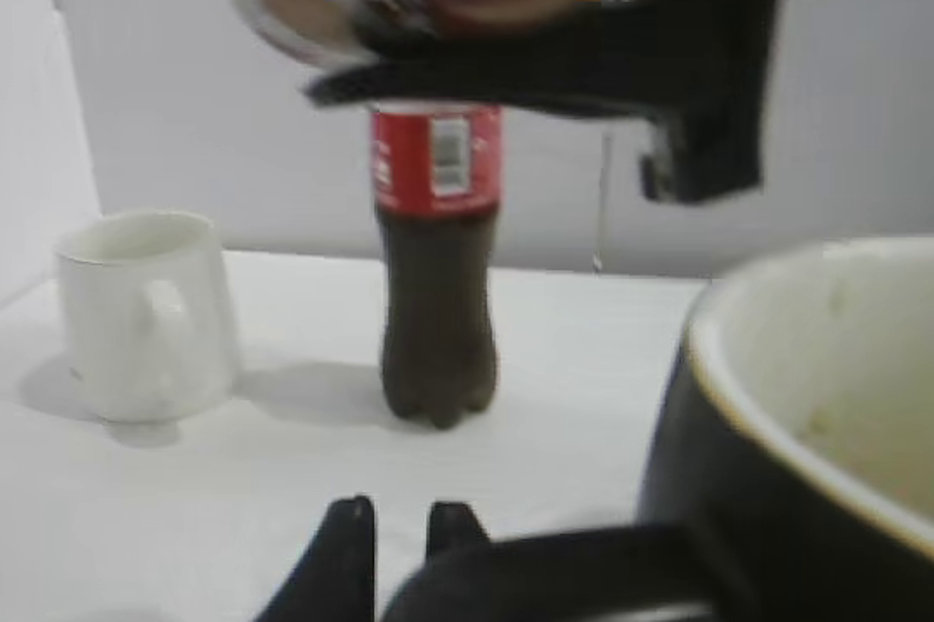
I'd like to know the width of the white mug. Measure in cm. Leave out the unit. 8.4
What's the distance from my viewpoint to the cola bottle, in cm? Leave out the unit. 40.1
